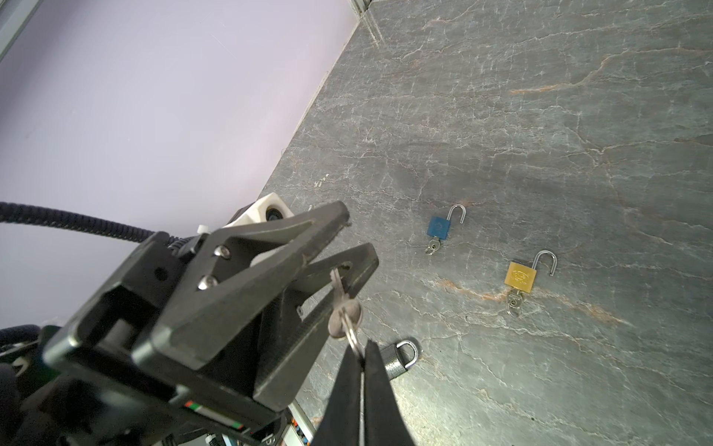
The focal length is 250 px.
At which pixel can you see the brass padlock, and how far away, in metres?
(521, 277), 0.267 metres

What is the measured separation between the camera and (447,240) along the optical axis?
0.328 m

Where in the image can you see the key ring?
[353,335]

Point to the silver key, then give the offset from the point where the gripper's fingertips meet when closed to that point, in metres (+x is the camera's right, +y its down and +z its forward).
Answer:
[344, 309], offset (-0.006, -0.013, 0.013)

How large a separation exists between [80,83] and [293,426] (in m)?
0.551

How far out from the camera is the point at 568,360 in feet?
0.773

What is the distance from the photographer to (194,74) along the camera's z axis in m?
0.454

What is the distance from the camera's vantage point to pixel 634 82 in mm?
282

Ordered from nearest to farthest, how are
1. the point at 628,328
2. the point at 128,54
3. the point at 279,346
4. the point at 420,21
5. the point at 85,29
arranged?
1. the point at 279,346
2. the point at 628,328
3. the point at 85,29
4. the point at 128,54
5. the point at 420,21

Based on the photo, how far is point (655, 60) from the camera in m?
0.279

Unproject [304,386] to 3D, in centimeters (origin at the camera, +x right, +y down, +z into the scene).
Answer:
(-8.0, 22.9, 35.5)

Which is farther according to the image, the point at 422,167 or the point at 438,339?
the point at 422,167

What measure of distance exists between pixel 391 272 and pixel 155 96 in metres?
0.482

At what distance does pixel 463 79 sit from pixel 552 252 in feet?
0.912

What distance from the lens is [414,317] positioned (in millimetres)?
317

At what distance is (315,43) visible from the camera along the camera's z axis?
1.941 feet

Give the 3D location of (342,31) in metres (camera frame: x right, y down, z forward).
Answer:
(-0.045, -0.433, 0.632)

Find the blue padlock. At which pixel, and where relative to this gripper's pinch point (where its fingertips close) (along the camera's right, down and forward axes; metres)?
(439, 227), offset (0.105, -0.035, 0.235)

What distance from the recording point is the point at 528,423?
235 mm

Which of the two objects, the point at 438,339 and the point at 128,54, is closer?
the point at 438,339

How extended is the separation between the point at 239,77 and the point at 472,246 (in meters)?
0.522
